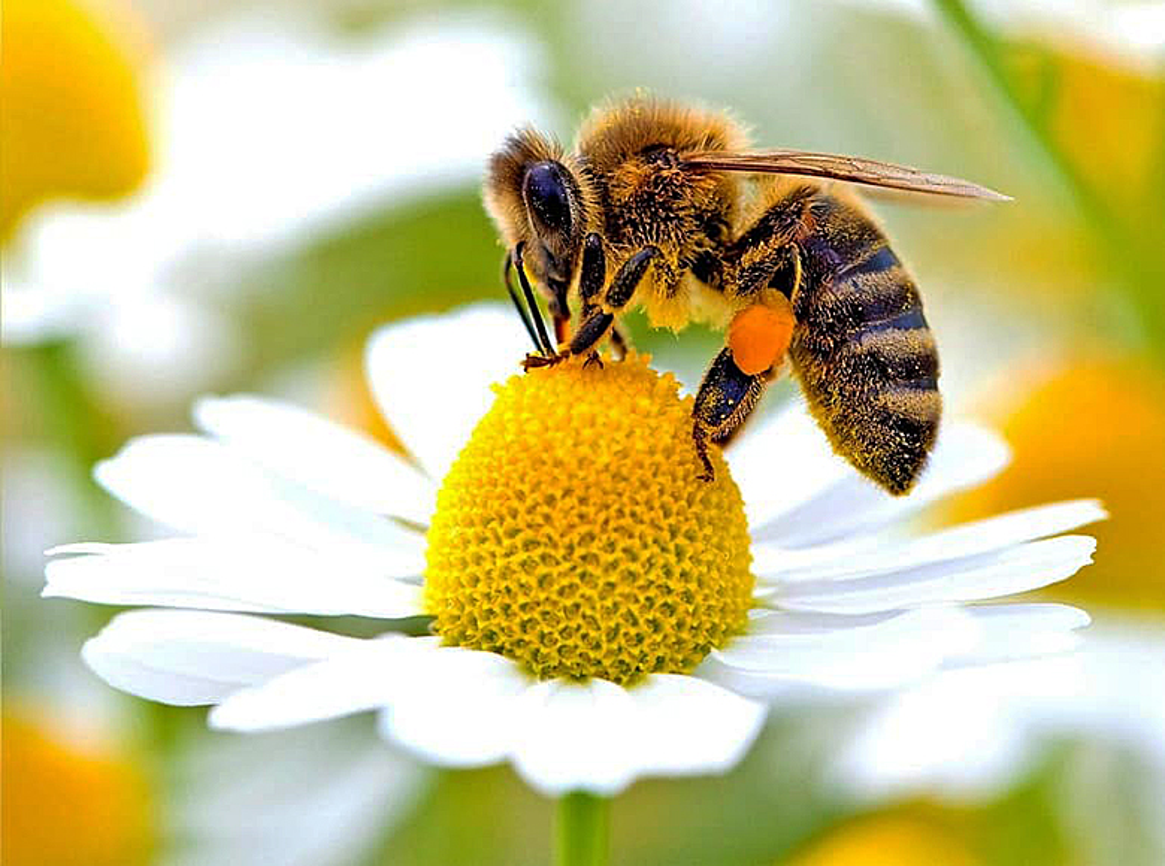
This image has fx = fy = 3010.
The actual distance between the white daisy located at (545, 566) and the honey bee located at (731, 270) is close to 10 mm.
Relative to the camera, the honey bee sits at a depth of 70 mm.
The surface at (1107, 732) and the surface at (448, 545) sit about 24 mm from each other.
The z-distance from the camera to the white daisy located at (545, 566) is 64 mm.
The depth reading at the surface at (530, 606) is 64 mm.
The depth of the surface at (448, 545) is 66 mm.
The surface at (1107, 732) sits 82 mm from the camera.
